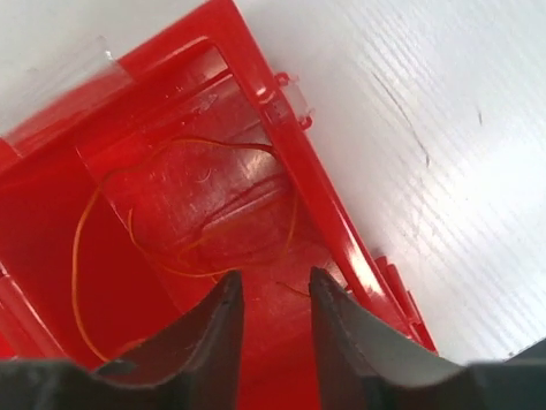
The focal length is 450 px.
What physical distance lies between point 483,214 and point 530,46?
0.242 feet

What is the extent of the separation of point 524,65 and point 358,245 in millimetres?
119

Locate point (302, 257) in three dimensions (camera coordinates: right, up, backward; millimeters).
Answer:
(14, -25, -214)

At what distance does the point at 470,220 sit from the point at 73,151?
0.187 m

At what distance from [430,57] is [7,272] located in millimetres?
184

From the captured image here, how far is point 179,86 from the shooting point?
195 mm

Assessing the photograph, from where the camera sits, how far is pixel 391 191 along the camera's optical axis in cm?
20.9

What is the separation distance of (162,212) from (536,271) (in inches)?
7.12

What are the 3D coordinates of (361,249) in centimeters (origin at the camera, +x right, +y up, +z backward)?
(2.7, -1.4, -13.6)

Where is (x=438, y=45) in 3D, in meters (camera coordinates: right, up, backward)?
(0.070, 0.067, -0.191)

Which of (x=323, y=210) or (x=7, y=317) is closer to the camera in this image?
(x=323, y=210)

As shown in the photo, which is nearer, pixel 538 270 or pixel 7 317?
pixel 7 317

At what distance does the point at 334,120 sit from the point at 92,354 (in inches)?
5.49

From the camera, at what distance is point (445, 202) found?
20.7cm

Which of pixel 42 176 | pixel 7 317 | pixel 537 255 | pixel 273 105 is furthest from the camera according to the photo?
pixel 537 255

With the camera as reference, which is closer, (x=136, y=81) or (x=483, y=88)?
(x=136, y=81)

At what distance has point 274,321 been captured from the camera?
0.226m

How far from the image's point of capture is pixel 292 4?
195mm

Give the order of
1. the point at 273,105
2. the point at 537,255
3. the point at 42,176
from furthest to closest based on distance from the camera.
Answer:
the point at 537,255 > the point at 42,176 > the point at 273,105

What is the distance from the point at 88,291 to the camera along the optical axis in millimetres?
178

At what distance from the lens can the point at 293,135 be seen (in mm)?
130

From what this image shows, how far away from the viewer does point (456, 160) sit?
0.662ft

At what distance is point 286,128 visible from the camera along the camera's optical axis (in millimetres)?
130
